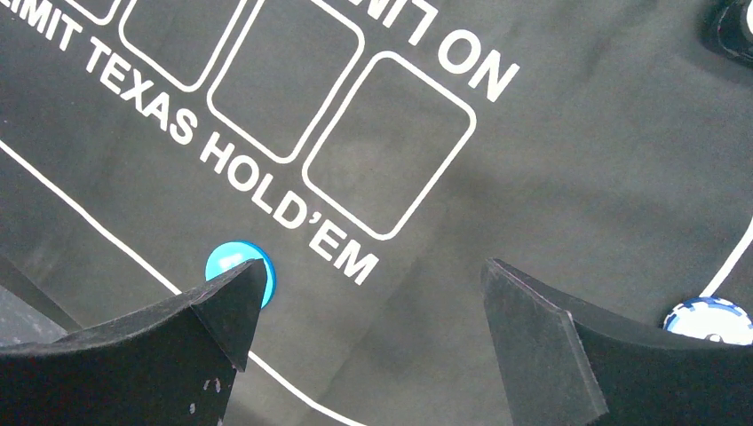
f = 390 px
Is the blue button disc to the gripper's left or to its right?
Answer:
Confirmed: left.
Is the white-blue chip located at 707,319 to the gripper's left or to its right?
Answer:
Confirmed: right.
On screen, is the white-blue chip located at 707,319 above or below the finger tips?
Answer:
The white-blue chip located at 707,319 appears below the finger tips in the picture.
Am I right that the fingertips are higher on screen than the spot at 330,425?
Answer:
Yes.
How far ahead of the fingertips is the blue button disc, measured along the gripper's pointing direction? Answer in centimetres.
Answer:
6.6 cm more.
